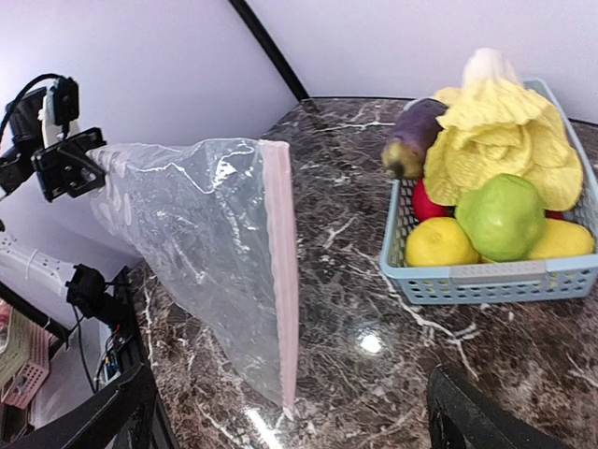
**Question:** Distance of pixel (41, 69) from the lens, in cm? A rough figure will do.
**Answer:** about 54 centimetres

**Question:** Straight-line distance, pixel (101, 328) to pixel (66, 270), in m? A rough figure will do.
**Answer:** about 0.20 metres

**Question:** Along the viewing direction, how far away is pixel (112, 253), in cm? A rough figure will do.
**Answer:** about 78 centimetres

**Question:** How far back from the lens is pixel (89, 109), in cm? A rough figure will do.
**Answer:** about 64 centimetres

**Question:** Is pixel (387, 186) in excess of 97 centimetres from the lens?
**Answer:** no

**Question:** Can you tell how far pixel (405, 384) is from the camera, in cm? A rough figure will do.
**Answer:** about 27 centimetres

